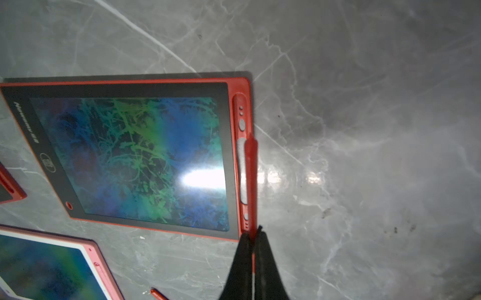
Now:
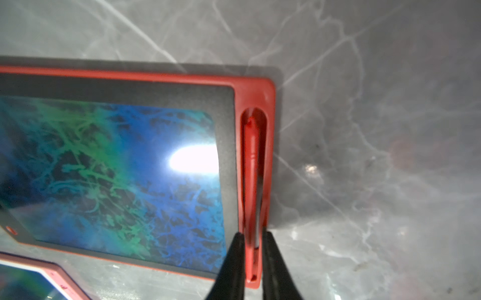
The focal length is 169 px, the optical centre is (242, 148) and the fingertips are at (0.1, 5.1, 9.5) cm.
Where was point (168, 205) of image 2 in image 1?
[187, 168]
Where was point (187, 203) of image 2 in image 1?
[200, 165]
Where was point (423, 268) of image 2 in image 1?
[370, 210]
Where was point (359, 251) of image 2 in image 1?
[321, 198]
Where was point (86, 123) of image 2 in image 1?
[141, 111]
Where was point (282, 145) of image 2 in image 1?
[258, 117]
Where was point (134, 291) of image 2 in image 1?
[154, 265]
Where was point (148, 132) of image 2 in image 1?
[178, 114]
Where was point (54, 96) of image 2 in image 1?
[126, 96]
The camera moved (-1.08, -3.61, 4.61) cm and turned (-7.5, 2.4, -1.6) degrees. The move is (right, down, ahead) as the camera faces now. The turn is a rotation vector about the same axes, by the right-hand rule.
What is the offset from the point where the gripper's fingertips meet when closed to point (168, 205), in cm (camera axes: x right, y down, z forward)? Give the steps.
In image 1: (187, 168)
Lens distortion: small
With the camera's turn undone = (187, 168) rotated by (7.5, -2.4, 1.6) degrees = (179, 144)
Parallax in y = 144 - 205 = -61 px
Pixels from centre = 144 - 148 = -4 px
Depth = (focal length * move down - pixels from centre * move ahead) / parallax = (169 * (-3.61) - (-4) * 4.61) / (-61) = (-610.09 - (-18.44)) / (-61) = -591.65 / (-61) = 9.7 cm
Right of the camera ≈ -4.3 cm
Down from the camera ≈ 3.1 cm
Offset = (right, down, depth) - fingertips = (-4.3, 3.1, 9.7) - (0.1, 5.1, 9.5) = (-4.4, -2.0, 0.2) cm
Between the fingers? maybe
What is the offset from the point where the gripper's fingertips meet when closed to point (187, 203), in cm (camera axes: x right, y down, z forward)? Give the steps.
In image 1: (200, 165)
Lens distortion: small
With the camera's turn undone = (200, 165) rotated by (7.5, -2.4, 1.6) degrees = (192, 142)
Parallax in y = 142 - 203 = -61 px
Pixels from centre = 142 - 148 = -6 px
Depth = (focal length * move down - pixels from centre * move ahead) / parallax = (169 * (-3.61) - (-6) * 4.61) / (-61) = (-610.09 - (-27.66)) / (-61) = -582.43 / (-61) = 9.5 cm
Right of the camera ≈ -3.1 cm
Down from the camera ≈ 2.9 cm
Offset = (right, down, depth) - fingertips = (-3.1, 2.9, 9.5) - (0.1, 5.1, 9.5) = (-3.2, -2.2, 0.0) cm
Between the fingers? no
